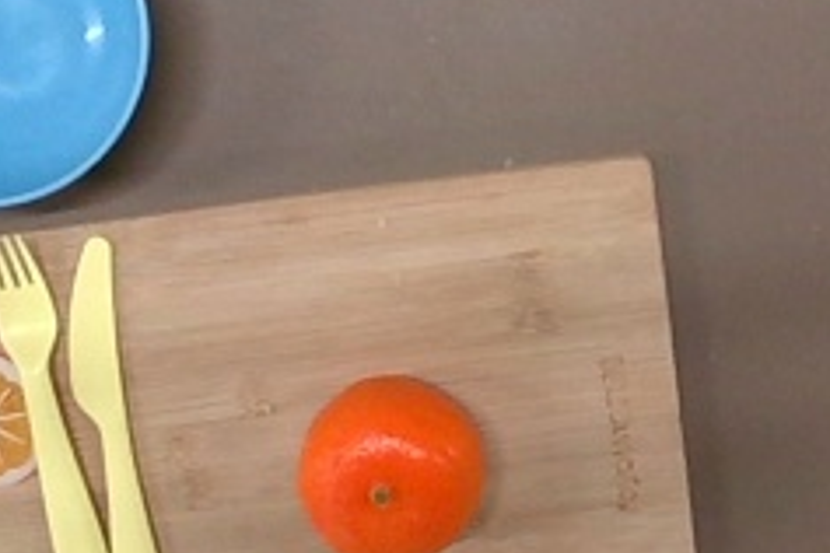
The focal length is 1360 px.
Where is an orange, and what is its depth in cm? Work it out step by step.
Location: (390, 453)
Edge pixels: (302, 469), (485, 469)
Span in pixels = 485 - 302 = 183 px
True span ≈ 7.2 cm
Distance = focal length × true span / span in pixels = 1360 × 7.2 / 183 = 53.5 cm
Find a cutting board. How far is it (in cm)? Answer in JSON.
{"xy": [506, 288], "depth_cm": 57.5}
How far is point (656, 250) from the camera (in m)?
0.574
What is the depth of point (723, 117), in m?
0.581
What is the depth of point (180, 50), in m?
0.577
